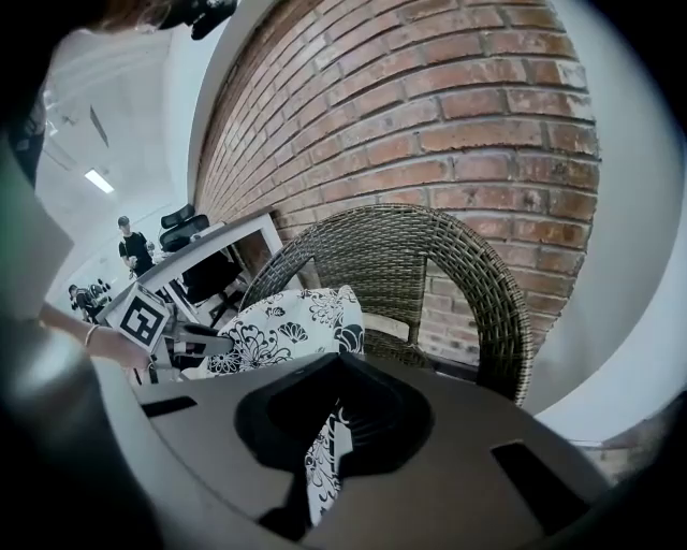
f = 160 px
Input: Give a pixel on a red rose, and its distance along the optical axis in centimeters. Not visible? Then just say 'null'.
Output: null
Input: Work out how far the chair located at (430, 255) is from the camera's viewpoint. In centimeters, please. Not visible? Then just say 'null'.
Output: Around 26.6 centimetres
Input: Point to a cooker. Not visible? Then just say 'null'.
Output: null
